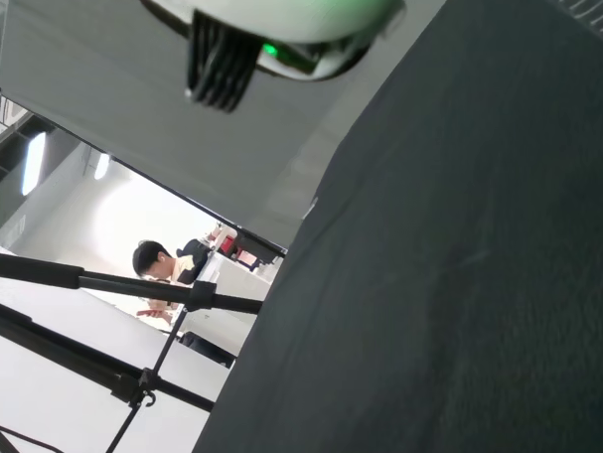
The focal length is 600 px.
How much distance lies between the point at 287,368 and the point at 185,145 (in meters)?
1.675

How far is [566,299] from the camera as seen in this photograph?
7.20 inches

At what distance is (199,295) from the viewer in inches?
30.93

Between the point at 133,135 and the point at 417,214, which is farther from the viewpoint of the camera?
the point at 133,135

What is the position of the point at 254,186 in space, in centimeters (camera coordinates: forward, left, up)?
(211.9, 16.3, 14.1)

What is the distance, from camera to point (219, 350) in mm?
3047

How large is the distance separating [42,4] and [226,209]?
87.7 cm

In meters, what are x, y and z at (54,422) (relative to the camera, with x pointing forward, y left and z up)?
(1.874, 0.753, -0.600)

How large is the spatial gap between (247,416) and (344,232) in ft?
0.580

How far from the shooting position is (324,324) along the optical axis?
431 mm

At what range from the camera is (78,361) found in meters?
0.844

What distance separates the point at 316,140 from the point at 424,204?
61.21 inches

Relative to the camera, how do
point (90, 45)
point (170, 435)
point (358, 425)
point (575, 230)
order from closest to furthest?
point (575, 230), point (358, 425), point (90, 45), point (170, 435)

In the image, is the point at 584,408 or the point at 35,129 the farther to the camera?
the point at 35,129

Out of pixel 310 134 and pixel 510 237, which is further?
pixel 310 134

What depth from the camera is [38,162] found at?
623.9 centimetres

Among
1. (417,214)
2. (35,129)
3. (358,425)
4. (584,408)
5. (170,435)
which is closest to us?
(584,408)

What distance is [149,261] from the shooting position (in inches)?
137.40

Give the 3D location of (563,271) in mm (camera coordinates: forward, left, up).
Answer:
(193, -83, -14)

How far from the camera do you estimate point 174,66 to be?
1809 millimetres

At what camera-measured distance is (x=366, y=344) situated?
1.068ft

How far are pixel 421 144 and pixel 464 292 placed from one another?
0.231m

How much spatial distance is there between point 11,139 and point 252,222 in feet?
15.732
